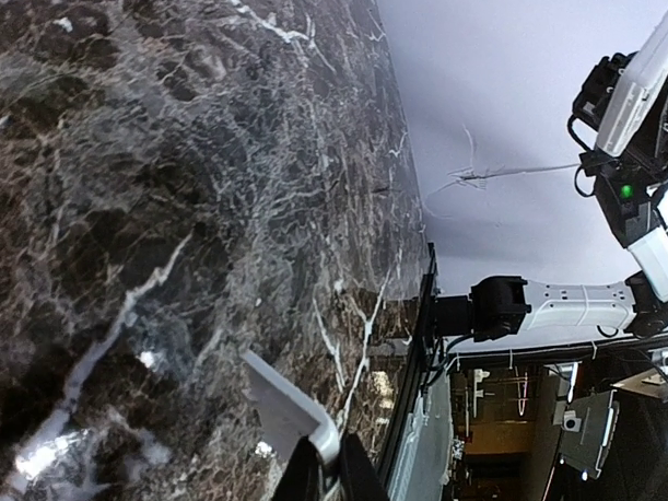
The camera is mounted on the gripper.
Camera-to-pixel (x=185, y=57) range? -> 119 mm
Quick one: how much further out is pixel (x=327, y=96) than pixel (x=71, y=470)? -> 194 mm
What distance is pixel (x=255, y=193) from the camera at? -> 159 mm
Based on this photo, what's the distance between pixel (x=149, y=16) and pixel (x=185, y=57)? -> 22 mm
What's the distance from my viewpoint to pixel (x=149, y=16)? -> 101 mm
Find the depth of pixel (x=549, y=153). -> 619 mm
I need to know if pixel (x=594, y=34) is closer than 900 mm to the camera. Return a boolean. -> true
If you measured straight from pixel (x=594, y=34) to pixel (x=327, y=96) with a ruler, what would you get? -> 619 mm
